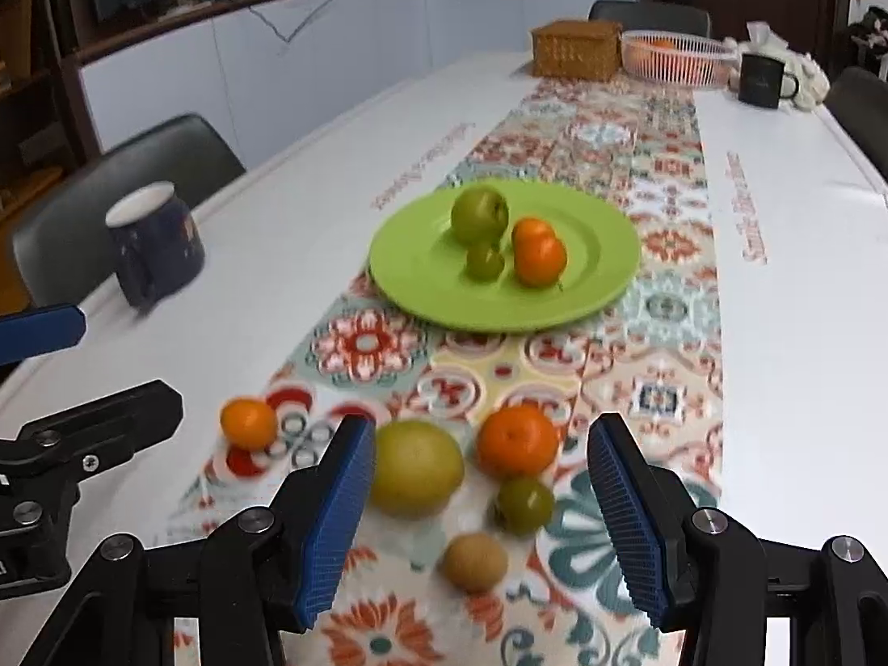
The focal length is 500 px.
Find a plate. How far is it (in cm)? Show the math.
Location: (427, 293)
Opposite edges: (368, 256), (641, 256)
Size in the image = 641 - 368 = 273 px
Physical size ≈ 21.7 cm
Distance = focal length * physical size / size in the image = 500 * 21.7 / 273 = 39.7 cm
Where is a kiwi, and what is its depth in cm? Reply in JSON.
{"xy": [475, 561], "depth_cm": 19.5}
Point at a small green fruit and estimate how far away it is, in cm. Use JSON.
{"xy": [523, 503], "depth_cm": 21.6}
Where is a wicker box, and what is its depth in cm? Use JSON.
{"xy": [574, 50], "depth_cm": 86.9}
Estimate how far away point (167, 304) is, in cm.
39.7
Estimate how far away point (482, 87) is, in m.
0.882
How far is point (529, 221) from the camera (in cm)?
39.6
